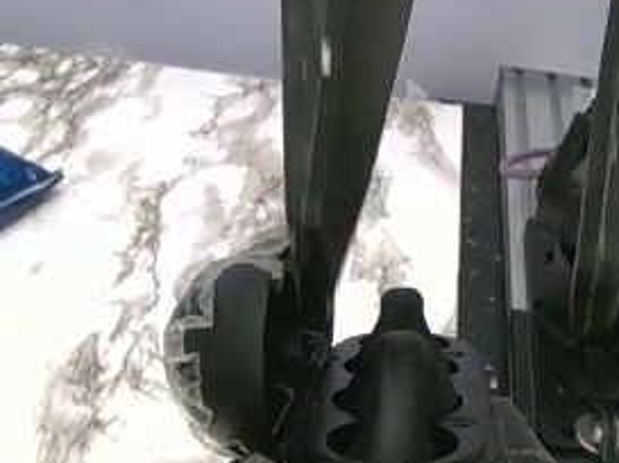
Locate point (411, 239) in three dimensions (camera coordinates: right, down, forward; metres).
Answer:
(0.070, 0.006, 0.601)

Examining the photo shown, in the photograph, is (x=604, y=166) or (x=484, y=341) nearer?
(x=604, y=166)

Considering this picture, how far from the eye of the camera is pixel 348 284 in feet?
1.85

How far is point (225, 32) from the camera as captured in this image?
2.545 ft

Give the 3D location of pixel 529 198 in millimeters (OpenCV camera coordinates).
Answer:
(161, -24, 642)

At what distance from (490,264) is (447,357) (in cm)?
47.0

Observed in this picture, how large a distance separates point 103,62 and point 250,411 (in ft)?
2.27

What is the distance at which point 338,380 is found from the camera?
11.4 centimetres

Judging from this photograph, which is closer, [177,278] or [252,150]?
[177,278]

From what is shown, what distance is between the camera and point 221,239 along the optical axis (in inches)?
23.28

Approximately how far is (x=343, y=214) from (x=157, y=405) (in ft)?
1.28

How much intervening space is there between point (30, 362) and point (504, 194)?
34.1cm

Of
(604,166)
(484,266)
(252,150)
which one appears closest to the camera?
(604,166)

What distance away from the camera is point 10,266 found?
0.56 m

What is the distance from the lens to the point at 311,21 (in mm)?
103

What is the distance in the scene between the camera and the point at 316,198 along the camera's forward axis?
0.352 ft

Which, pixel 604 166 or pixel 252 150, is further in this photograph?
pixel 252 150

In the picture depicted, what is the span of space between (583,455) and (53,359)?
0.30 m

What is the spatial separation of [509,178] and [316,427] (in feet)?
1.86

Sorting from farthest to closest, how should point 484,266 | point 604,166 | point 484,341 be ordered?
point 484,266 > point 484,341 > point 604,166

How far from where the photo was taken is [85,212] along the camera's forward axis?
0.61m

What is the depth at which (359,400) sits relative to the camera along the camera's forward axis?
11.1 cm

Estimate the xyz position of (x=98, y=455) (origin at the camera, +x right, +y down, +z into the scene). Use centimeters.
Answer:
(-10.6, 11.3, 46.0)
